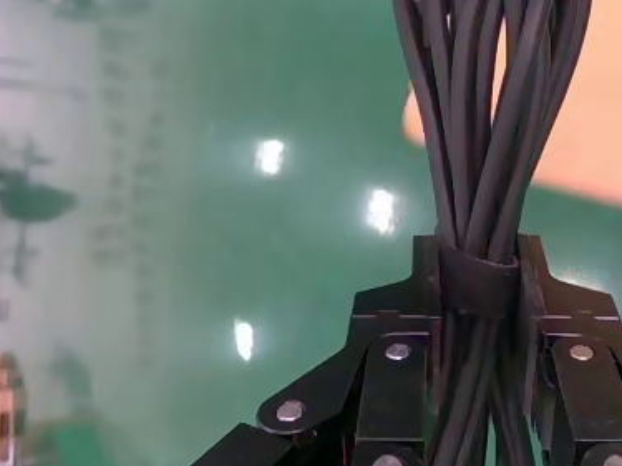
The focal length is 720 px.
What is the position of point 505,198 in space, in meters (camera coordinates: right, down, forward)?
(0.040, -0.007, 0.144)

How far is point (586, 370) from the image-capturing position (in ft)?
0.364

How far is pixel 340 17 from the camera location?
65.5cm

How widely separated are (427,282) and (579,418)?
0.051 m

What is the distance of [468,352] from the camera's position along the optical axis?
15.2 cm

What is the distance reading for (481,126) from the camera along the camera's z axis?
0.145 meters

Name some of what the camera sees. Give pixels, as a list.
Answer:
- bundled black data cable [488,92]

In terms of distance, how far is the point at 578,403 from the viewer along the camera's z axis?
10.3cm

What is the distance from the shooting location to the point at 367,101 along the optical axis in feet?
2.044

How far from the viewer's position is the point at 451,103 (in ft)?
0.474

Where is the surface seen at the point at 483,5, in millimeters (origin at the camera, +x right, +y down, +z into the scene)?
(34, -44, 138)

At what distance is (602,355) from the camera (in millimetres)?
115
